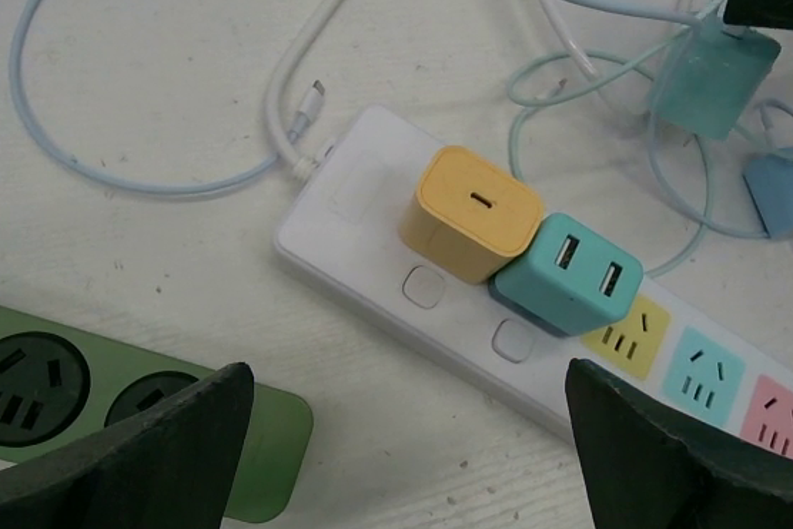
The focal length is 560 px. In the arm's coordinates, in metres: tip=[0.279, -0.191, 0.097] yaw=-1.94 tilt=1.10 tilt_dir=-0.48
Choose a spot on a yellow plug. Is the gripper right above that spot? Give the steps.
Yellow plug: pixel (471, 217)
Where the gripper would land: (374, 387)
Offset right in the image ~ 0.023 m
Offset up in the image ~ 0.052 m
Image right, in the arm's axes = (cos(yaw), sin(yaw)) = (cos(-1.94), sin(-1.94)) = (-0.361, -0.933)
Image up, in the arm's axes = (-sin(yaw), cos(yaw)) = (0.933, -0.361)
Move = offset right * image right + offset up * image up = 0.023 * (-0.361, -0.933) + 0.052 * (0.933, -0.361) = (0.040, -0.040) m
Target = tip + move = (0.279, -0.191) + (0.040, -0.040) = (0.319, -0.231) m
Length of the move = sqrt(0.040**2 + (-0.040)**2) = 0.057 m
Lined up (within 0.02 m)? 0.057 >= 0.02, so no
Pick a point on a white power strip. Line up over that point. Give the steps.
White power strip: pixel (338, 238)
Where the gripper would land: (374, 387)
Offset right in the image ~ -0.018 m
Offset up in the image ~ 0.054 m
Image right, in the arm's axes = (cos(yaw), sin(yaw)) = (cos(-1.94), sin(-1.94)) = (-0.361, -0.933)
Image up, in the arm's axes = (-sin(yaw), cos(yaw)) = (0.933, -0.361)
Move = offset right * image right + offset up * image up = -0.018 * (-0.361, -0.933) + 0.054 * (0.933, -0.361) = (0.057, -0.003) m
Target = tip + move = (0.279, -0.191) + (0.057, -0.003) = (0.336, -0.194) m
Length of the move = sqrt(0.057**2 + (-0.003)**2) = 0.057 m
Lined up before the move (within 0.02 m)? 0.057 >= 0.02, so no
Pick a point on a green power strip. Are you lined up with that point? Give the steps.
Green power strip: pixel (53, 381)
Where the gripper would land: (374, 387)
Offset right in the image ~ -0.108 m
Offset up in the image ~ -0.002 m
Image right, in the arm's axes = (cos(yaw), sin(yaw)) = (cos(-1.94), sin(-1.94)) = (-0.361, -0.933)
Image up, in the arm's axes = (-sin(yaw), cos(yaw)) = (0.933, -0.361)
Move = offset right * image right + offset up * image up = -0.108 * (-0.361, -0.933) + (-0.002) * (0.933, -0.361) = (0.037, 0.101) m
Target = tip + move = (0.279, -0.191) + (0.037, 0.101) = (0.316, -0.090) m
Length of the move = sqrt(0.037**2 + 0.101**2) = 0.108 m
Lined up (within 0.02 m)? 0.108 >= 0.02, so no
